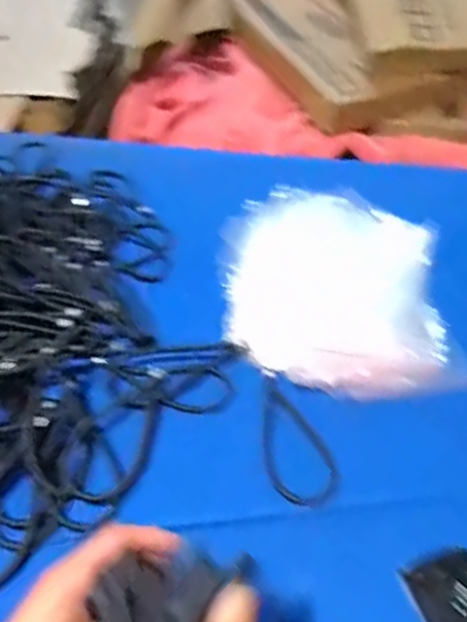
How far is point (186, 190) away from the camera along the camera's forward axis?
966 millimetres

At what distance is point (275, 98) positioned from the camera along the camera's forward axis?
1.846 metres

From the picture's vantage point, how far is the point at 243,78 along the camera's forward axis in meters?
1.820

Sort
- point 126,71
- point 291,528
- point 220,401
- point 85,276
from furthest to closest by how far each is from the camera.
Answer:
point 126,71, point 85,276, point 220,401, point 291,528

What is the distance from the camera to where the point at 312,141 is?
5.236ft

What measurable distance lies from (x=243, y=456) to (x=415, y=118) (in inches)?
50.80

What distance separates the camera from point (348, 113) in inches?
63.91

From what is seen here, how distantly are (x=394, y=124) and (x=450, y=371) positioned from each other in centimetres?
110.7

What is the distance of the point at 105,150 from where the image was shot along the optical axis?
40.79 inches

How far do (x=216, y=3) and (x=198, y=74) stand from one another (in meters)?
0.337

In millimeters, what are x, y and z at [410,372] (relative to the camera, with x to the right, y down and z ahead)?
(199, 69, 674)

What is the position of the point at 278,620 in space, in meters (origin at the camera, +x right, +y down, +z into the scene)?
(0.036, 0.250, 0.482)

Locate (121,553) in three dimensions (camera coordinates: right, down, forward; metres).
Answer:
(-0.070, 0.151, 0.371)

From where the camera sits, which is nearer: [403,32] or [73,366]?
[73,366]

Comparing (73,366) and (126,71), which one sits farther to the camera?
(126,71)

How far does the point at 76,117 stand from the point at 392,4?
1043 millimetres

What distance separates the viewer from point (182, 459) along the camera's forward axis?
60.1 centimetres

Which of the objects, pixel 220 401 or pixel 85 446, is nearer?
pixel 85 446

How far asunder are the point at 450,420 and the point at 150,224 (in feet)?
1.666

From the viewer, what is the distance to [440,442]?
2.100 ft

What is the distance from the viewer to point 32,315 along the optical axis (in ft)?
2.194

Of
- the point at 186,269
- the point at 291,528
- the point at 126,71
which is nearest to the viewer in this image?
the point at 291,528

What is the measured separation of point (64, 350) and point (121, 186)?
41.4cm
